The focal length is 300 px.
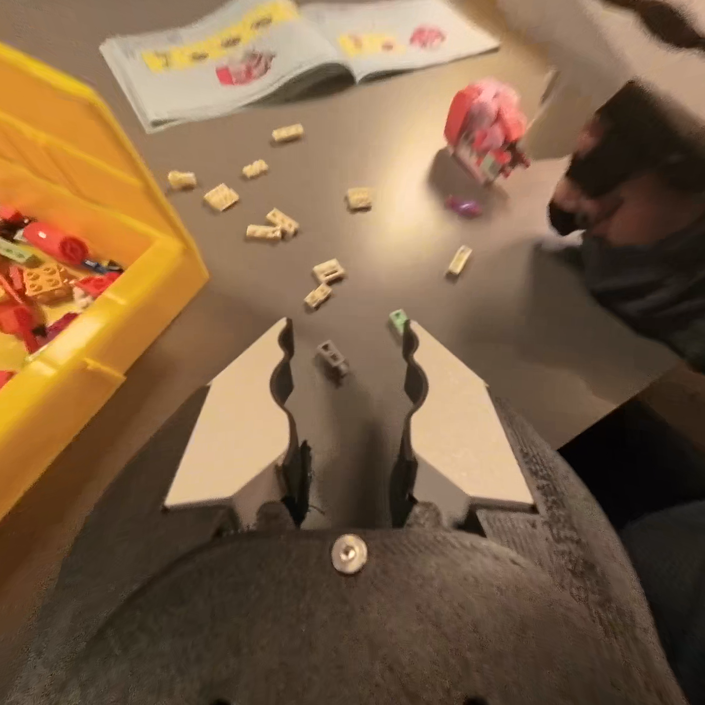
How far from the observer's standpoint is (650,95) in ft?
0.376

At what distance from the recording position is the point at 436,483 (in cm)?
6.8

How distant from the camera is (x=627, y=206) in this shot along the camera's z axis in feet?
0.535

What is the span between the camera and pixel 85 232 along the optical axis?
160 mm

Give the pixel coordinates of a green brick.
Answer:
(397, 320)

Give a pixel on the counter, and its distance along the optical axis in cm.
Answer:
(400, 236), 21.7 cm

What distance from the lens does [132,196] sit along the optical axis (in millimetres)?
117

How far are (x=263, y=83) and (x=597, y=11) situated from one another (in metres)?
0.244

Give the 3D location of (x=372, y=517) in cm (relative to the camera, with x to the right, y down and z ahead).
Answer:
(1.0, 8.2, 14.6)

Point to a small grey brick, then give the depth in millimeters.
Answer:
(331,358), 172 millimeters

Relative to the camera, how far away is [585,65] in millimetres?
119

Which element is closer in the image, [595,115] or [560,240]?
[595,115]

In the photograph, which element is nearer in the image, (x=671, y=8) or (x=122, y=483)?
(x=122, y=483)

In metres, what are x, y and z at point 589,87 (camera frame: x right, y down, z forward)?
(0.098, -0.110, 0.123)

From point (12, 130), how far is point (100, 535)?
0.524ft

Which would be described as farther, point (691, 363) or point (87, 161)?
point (691, 363)

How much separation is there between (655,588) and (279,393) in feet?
0.853

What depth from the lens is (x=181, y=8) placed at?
297 mm

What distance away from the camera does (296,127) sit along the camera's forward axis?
242 mm

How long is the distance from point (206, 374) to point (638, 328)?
28.3 cm
